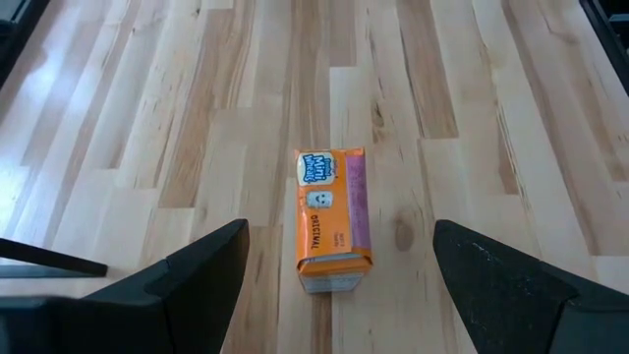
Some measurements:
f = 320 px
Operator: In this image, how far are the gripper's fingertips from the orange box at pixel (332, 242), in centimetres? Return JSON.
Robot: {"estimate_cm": 5.3}
